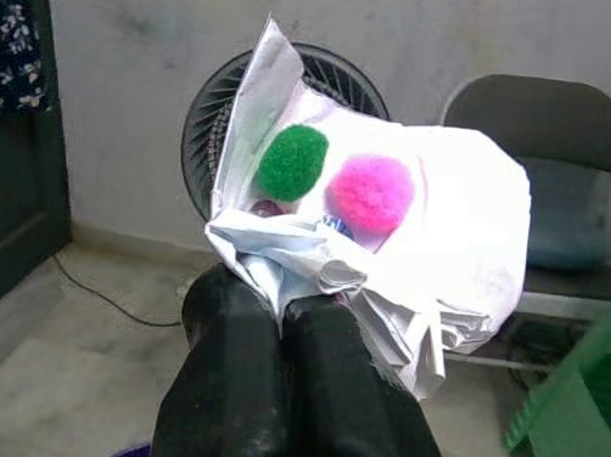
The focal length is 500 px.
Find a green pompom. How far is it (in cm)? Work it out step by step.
Location: (291, 163)
Edge pixels: (275, 198), (310, 127)
Size in pixels = √((310 - 275)² + (198 - 127)²) = 79 px
Physical size ≈ 1.8 cm
Distance = focal length × physical size / size in pixels = 500 × 1.8 / 79 = 11.4 cm
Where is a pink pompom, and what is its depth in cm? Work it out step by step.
Location: (373, 191)
Edge pixels: (337, 175), (407, 210)
Size in pixels = √((407 - 337)² + (210 - 175)²) = 78 px
Physical size ≈ 1.8 cm
Distance = focal length × physical size / size in pixels = 500 × 1.8 / 78 = 11.5 cm
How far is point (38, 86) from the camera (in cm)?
117.6
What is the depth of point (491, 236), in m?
0.117
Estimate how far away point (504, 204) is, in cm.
12.2
